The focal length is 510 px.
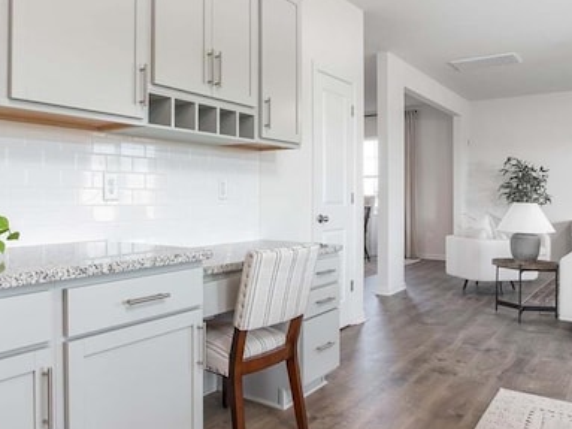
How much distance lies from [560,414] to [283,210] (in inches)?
74.4

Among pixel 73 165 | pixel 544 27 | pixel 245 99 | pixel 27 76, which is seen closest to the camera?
pixel 27 76

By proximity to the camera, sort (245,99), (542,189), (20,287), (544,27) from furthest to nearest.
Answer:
(542,189), (544,27), (245,99), (20,287)

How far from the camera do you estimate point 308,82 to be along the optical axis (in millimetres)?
3689

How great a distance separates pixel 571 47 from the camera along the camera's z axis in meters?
5.74

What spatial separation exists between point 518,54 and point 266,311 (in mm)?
5193

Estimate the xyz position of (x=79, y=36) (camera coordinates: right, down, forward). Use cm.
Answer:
(-76, -66, 181)

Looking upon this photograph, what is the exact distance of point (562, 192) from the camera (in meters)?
8.27

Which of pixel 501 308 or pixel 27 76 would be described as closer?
pixel 27 76

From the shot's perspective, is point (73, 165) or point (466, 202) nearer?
point (73, 165)

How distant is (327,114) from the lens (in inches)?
156

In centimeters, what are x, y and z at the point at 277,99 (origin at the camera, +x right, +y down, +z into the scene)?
(-6, -65, 287)

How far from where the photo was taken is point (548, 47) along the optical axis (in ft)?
18.7

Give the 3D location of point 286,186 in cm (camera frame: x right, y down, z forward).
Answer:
(-1, -19, 348)

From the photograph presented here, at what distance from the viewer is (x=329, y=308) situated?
282cm

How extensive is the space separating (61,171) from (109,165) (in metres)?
0.25

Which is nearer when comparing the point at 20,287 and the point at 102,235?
the point at 20,287

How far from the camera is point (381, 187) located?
5.78 m

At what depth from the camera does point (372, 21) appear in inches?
187

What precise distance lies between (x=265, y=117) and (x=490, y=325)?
9.72ft

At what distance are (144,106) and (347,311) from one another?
9.16 feet

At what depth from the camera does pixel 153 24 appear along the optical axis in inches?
83.3

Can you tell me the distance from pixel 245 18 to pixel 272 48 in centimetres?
26
